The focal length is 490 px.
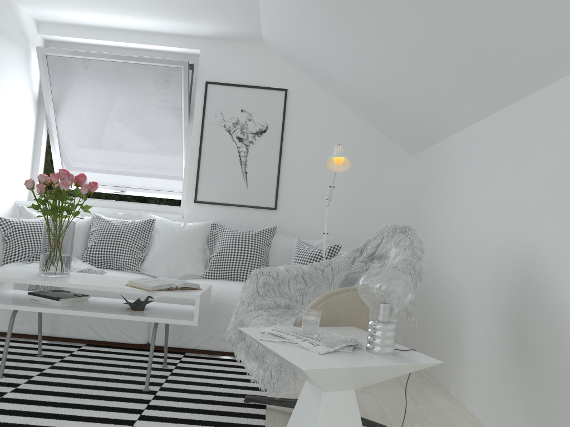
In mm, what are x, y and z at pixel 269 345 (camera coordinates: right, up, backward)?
(-49, -423, -1581)

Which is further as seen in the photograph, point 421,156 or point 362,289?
point 421,156

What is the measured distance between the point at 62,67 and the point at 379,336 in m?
3.89

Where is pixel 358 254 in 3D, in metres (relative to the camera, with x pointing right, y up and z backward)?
(0.39, -0.22, -2.65)

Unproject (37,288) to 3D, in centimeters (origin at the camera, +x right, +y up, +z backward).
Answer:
(-160, -49, -319)

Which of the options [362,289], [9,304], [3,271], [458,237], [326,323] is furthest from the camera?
[458,237]

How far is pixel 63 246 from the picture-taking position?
2715 millimetres

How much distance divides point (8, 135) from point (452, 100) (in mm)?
3421

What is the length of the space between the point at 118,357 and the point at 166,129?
2231 mm

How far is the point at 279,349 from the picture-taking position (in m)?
1.54

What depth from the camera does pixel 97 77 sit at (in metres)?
4.32

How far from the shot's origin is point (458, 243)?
3.06 m

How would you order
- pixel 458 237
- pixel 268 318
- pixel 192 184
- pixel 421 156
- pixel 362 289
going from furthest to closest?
pixel 192 184 > pixel 421 156 > pixel 458 237 > pixel 268 318 > pixel 362 289

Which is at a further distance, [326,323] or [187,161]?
[187,161]

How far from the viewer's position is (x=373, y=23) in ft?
8.89

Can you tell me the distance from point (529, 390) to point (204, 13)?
332 cm

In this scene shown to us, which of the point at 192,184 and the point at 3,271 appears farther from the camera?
the point at 192,184

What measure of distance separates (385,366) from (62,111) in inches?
159

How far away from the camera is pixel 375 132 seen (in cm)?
435

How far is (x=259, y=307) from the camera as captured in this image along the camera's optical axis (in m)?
2.48

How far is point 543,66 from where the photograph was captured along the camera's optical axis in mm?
2072

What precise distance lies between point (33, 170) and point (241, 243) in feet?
7.00

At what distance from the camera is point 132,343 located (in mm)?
3214
